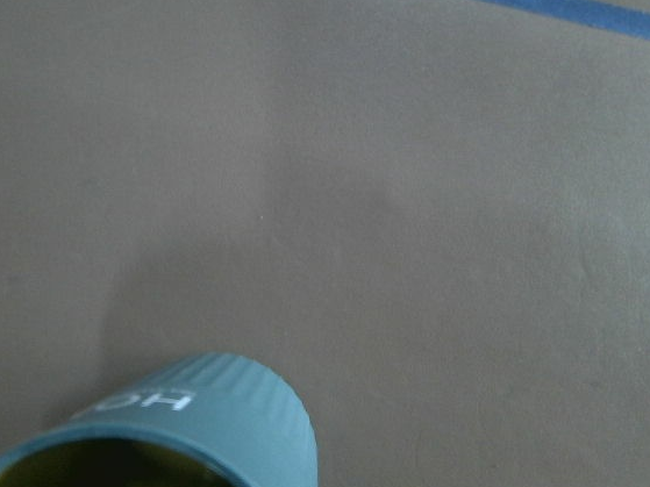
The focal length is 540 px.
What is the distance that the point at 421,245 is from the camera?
0.684 feet

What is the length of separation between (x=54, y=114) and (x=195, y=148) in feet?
0.189

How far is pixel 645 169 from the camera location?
210 millimetres

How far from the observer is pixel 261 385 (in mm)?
187

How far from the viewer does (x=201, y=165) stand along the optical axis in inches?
8.20

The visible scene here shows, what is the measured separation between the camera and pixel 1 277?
207 mm

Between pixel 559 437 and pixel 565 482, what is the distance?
17 mm

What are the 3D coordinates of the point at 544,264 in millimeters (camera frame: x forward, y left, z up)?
(209, -84, -8)

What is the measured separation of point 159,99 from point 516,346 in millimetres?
168

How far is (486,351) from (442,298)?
0.087ft

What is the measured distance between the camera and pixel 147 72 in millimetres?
209

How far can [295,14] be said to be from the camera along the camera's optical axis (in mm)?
210

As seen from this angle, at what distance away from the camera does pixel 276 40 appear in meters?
0.209

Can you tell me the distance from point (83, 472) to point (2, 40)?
0.550 feet

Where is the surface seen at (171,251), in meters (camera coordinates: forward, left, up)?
(0.208, 0.060, -0.003)

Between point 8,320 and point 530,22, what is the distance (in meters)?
0.234

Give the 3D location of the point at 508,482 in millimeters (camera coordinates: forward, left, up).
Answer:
(207, -70, -92)

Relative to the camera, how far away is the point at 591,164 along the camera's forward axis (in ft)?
0.687
